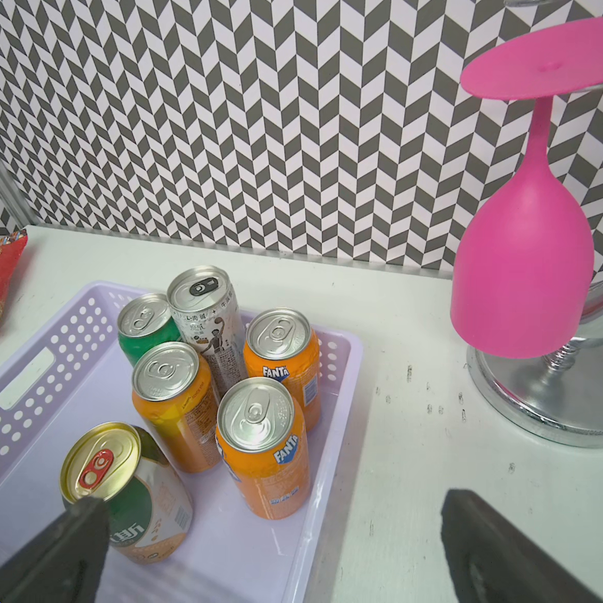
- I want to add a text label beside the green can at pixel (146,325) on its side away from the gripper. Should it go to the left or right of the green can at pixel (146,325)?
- Left.
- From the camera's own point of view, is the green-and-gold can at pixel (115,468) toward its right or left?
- Left.
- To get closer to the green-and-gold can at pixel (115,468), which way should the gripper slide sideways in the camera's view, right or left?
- Left.
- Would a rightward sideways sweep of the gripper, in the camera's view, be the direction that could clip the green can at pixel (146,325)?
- No.
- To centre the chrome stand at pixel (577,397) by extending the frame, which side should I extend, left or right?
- Right.
